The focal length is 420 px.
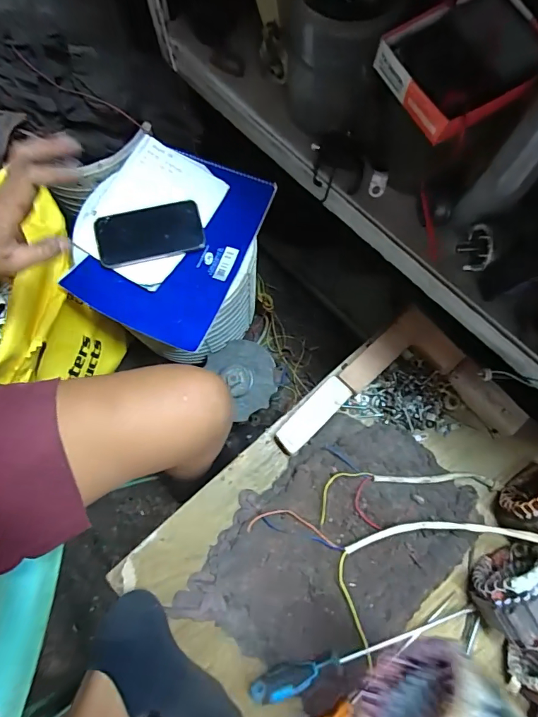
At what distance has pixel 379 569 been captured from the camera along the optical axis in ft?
1.827

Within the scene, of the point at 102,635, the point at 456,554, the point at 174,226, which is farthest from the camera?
the point at 174,226

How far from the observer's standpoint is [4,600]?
0.489 metres

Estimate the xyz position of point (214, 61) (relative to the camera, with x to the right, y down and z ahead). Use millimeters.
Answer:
(-82, -451, 636)

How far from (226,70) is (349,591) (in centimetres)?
76.4

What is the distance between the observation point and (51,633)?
85.2 cm

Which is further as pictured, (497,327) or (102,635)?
(497,327)

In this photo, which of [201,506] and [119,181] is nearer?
[201,506]

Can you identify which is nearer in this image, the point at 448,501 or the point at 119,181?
the point at 448,501

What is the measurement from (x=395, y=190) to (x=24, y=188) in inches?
18.48

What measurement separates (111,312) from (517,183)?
0.554 metres

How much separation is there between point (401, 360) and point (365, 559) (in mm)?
281

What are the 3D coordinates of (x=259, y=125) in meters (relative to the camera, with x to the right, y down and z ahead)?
(-0.014, -0.347, 0.625)

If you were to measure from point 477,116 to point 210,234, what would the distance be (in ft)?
1.272

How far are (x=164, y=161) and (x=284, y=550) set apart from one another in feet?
1.989

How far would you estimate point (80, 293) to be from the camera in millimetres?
607

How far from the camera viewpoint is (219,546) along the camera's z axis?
1.872 ft

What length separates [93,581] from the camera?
0.882 meters

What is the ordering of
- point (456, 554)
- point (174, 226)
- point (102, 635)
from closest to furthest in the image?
1. point (102, 635)
2. point (456, 554)
3. point (174, 226)

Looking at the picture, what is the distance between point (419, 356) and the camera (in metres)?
0.621

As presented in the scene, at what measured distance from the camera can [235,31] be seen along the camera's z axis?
23.87 inches

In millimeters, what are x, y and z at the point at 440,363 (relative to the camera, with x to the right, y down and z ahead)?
(251, 8, 614)

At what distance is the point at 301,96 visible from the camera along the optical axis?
1.922 ft
